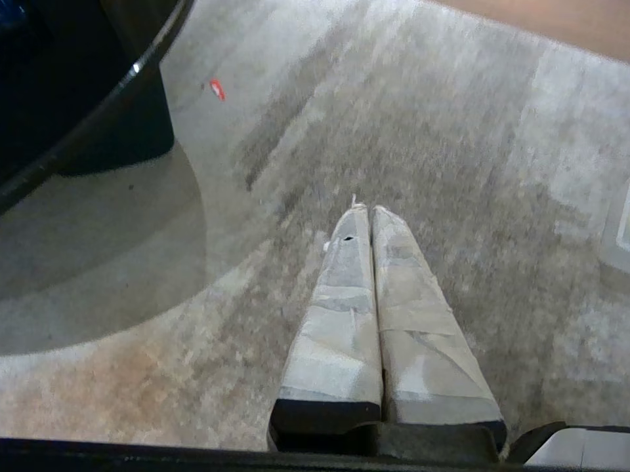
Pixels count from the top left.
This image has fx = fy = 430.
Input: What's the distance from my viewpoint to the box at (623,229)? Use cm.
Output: Roughly 69.0 cm.
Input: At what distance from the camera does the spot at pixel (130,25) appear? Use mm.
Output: About 392 mm from the camera.
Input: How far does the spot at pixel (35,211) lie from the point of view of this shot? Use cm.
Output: Maybe 79.9 cm.
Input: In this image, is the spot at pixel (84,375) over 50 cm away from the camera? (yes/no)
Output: yes
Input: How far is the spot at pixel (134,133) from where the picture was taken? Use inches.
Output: I'd say 30.3 in.
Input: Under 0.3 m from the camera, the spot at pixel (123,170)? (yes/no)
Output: no
